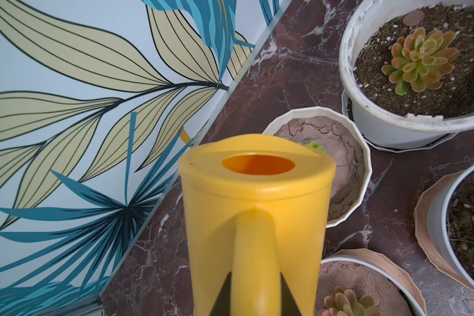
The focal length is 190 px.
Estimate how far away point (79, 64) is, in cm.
27.2
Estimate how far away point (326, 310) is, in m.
0.209
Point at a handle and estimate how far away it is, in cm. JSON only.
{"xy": [254, 274], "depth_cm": 5.9}
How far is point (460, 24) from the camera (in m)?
0.205
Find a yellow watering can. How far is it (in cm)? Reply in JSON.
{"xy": [256, 181], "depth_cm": 8.1}
